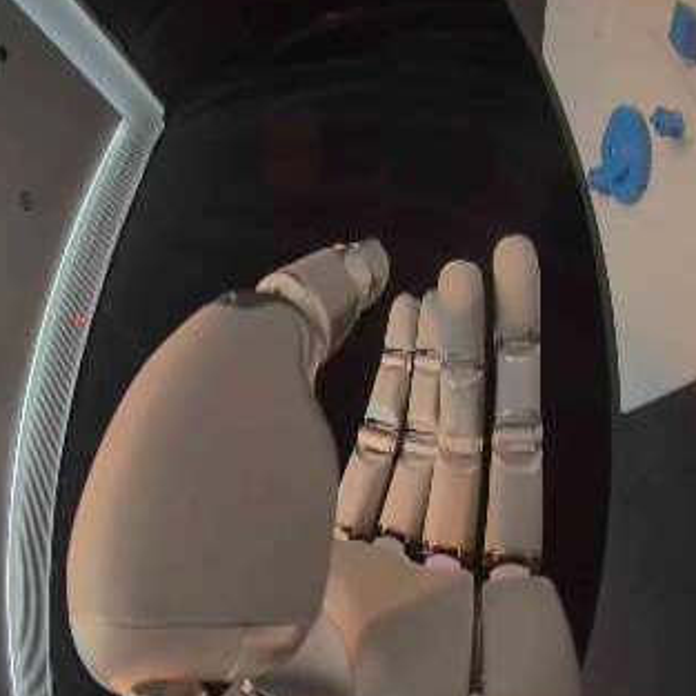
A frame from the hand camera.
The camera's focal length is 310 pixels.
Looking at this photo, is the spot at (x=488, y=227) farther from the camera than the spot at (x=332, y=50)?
no
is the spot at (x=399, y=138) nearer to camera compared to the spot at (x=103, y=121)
yes
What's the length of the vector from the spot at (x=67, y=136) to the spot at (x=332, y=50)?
about 50.1 inches
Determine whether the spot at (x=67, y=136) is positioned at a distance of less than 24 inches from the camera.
no
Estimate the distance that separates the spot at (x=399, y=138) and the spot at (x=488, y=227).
about 11.9 inches
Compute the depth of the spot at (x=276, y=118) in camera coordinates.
about 35.9 inches
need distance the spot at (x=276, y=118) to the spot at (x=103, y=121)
about 46.9 inches
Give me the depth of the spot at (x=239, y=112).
about 40.0 inches
